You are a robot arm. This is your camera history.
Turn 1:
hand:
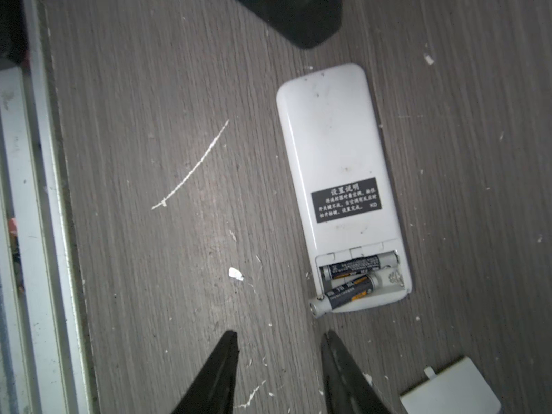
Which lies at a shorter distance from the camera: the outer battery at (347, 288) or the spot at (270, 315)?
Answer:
outer battery at (347, 288)
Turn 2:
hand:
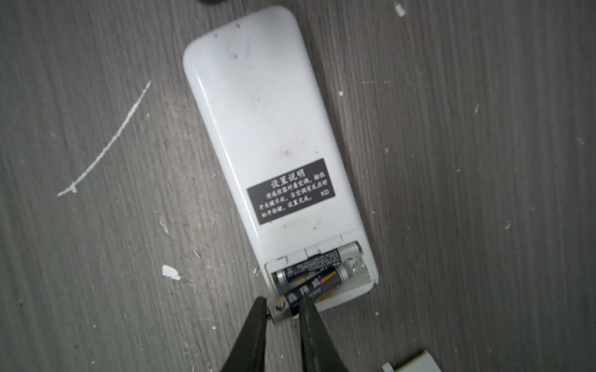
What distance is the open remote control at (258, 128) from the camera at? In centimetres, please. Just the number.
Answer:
9.2
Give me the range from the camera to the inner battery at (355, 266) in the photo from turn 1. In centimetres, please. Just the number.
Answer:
13.2
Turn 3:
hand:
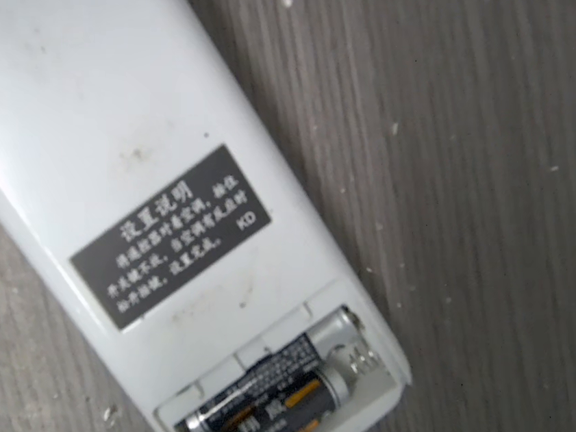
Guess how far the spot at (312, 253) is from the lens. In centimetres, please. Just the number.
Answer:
9.8
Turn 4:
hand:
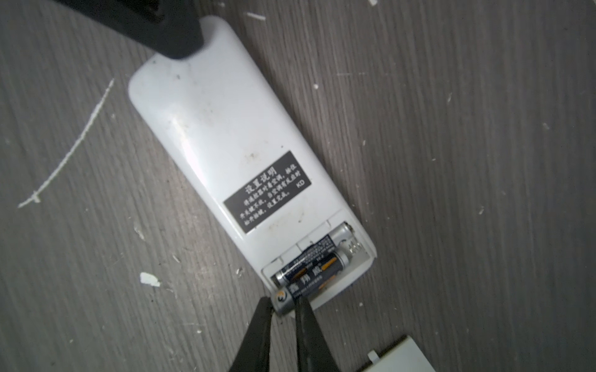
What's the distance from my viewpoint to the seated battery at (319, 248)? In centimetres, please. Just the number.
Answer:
9.9
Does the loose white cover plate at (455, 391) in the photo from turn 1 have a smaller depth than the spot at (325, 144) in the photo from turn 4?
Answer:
No
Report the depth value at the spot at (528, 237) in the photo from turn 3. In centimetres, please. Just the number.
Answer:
12.2
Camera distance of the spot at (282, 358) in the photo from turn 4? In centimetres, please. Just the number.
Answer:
6.1
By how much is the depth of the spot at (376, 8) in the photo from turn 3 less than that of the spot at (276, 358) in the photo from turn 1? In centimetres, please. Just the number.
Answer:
4.3
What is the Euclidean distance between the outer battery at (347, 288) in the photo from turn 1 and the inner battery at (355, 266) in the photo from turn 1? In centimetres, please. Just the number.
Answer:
1.2
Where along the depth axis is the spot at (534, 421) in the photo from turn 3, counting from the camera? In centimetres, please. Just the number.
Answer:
12.7
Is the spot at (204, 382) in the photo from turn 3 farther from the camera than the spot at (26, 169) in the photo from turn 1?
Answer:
No
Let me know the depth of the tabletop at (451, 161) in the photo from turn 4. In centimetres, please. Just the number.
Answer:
11.3
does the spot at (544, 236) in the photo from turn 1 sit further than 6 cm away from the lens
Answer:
Yes
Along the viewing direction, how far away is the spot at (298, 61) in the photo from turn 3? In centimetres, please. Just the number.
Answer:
10.8
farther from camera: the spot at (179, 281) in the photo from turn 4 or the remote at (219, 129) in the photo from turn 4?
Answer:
spot at (179, 281) in the photo from turn 4
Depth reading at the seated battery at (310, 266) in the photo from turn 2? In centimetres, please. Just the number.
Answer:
9.8
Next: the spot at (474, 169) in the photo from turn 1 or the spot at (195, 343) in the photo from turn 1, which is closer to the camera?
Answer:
spot at (474, 169) in the photo from turn 1
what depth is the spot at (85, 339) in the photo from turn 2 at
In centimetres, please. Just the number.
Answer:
12.2
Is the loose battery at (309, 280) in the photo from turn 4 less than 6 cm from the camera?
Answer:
No
